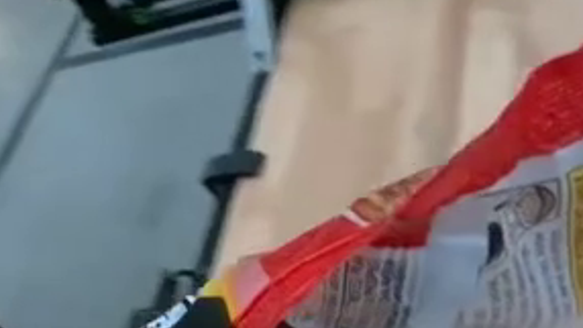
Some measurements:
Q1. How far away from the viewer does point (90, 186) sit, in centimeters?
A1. 217 centimeters, roughly.

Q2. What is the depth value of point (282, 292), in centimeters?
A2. 10 centimeters or so.

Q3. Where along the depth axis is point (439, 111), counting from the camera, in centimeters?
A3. About 56 centimeters.

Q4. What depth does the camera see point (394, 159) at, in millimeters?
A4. About 548 millimeters from the camera.

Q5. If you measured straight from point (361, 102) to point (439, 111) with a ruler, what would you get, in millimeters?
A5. 70 millimeters or so.

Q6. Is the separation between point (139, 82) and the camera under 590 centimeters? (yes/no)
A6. Yes

